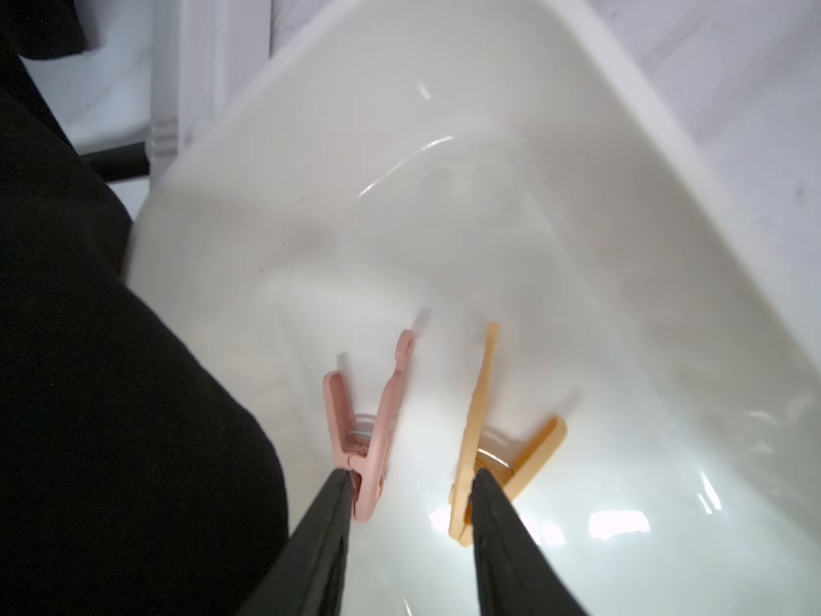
In which direction and by how much should the end effector translate sideways to align with the pink clothespin seen at (360, 456)? Answer in inches.
Answer: 0.8 inches to the left
How far is the pink clothespin seen at (360, 456) beyond where the jaws currently end, along the gripper axis? Answer in inches.
Answer: 1.5 inches
